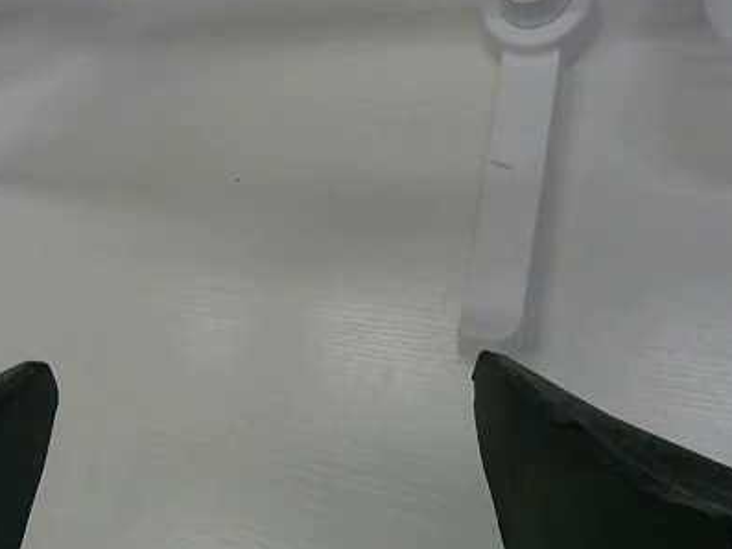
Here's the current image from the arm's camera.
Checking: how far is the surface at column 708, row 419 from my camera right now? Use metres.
0.338 m

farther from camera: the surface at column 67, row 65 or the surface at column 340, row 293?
The surface at column 67, row 65

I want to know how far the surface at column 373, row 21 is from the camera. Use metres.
0.437 m

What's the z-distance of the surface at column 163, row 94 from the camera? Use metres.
0.479 m

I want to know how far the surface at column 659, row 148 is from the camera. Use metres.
0.370 m

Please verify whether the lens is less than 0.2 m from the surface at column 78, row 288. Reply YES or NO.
NO

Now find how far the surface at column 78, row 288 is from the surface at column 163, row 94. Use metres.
0.142 m

